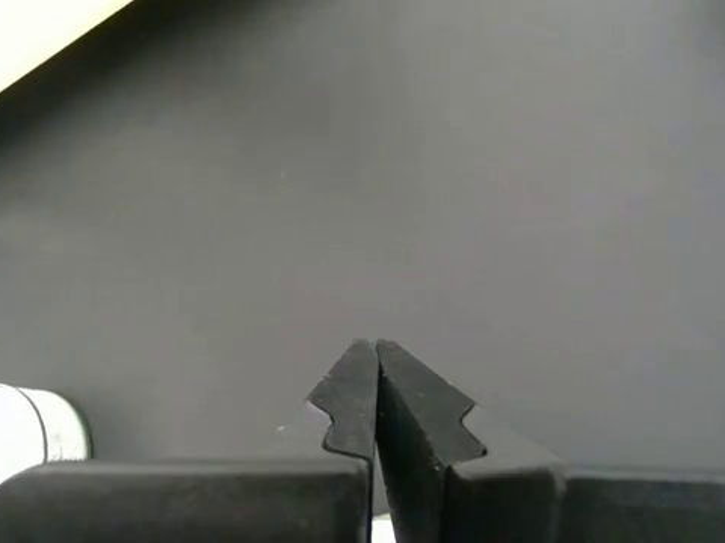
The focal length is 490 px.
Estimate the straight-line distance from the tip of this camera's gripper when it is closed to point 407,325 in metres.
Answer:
0.12

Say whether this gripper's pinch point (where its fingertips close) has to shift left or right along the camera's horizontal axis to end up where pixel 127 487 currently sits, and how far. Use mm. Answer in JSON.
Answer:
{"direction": "left", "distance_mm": 20}

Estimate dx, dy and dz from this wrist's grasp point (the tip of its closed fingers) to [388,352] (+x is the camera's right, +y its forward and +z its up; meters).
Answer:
(0.001, -0.012, 0.003)

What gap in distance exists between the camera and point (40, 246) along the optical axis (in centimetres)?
30.6

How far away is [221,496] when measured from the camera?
33mm

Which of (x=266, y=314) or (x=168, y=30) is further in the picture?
(x=168, y=30)

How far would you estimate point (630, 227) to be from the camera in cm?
22.4

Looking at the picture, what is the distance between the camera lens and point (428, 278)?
238 mm

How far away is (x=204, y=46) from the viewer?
32.6 cm

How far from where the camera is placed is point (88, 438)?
0.25 m

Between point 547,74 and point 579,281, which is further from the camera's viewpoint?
point 547,74

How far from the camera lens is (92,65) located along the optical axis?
349 mm

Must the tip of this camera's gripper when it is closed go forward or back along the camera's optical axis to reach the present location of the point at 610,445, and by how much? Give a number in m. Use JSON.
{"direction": "forward", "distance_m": 0.089}

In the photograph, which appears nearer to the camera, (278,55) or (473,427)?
(473,427)

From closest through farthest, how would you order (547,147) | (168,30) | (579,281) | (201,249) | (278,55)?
(579,281) → (547,147) → (201,249) → (278,55) → (168,30)

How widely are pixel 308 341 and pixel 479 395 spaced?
0.08m

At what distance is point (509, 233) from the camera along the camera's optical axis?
236mm

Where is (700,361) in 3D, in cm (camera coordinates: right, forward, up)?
(13.3, 20.1, -3.6)

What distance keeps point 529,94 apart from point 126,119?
10.02 inches

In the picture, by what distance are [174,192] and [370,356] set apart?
9.46 inches

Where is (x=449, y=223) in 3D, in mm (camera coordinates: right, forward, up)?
(42, 244, 23)

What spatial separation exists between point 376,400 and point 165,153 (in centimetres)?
27.8

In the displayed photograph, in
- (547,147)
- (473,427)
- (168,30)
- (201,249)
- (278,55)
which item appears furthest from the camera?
(168,30)

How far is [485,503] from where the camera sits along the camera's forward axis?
0.05 meters

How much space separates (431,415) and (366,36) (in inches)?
10.88

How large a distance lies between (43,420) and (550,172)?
0.27 metres

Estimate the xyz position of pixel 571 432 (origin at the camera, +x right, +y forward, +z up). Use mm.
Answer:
(84, 203, -65)
